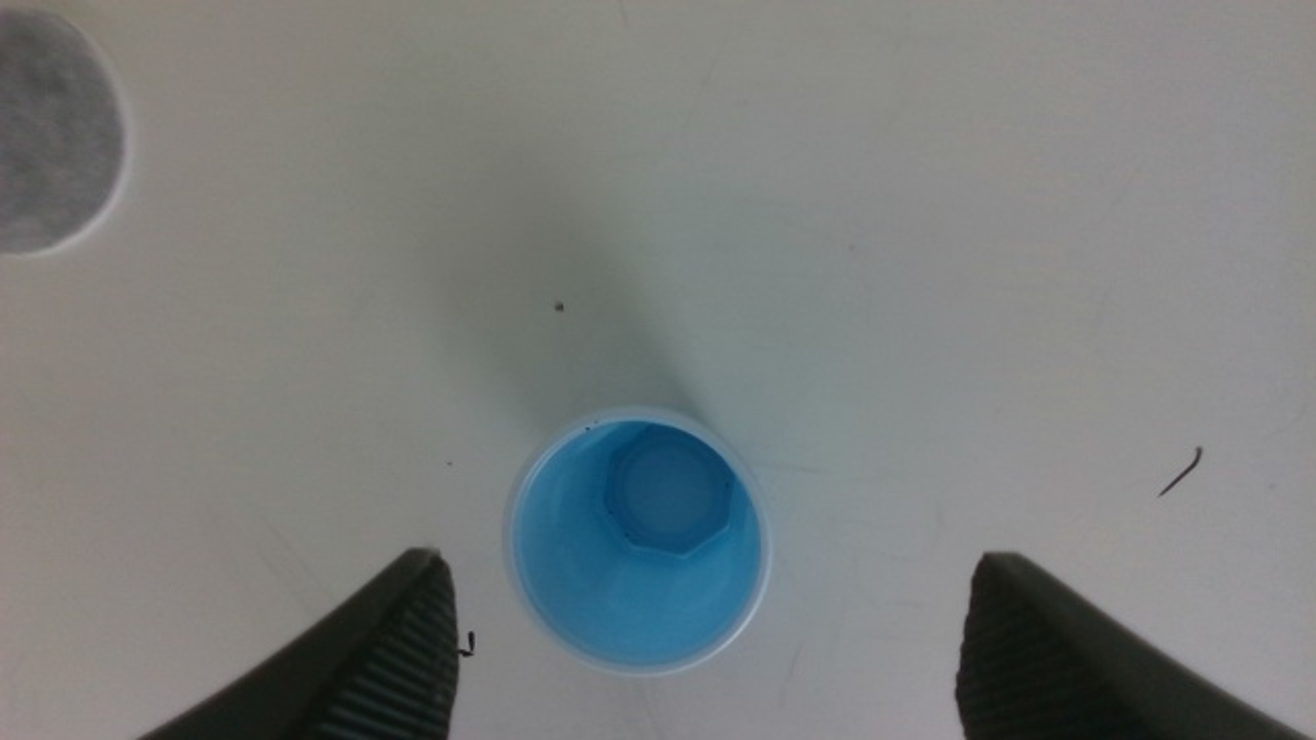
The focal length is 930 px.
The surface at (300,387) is 0.0 centimetres above the tabletop.
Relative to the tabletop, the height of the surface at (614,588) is 3.8 centimetres.
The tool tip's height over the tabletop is 19.0 centimetres.
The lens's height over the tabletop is 30.8 centimetres.
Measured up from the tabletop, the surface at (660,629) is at 5.6 centimetres.
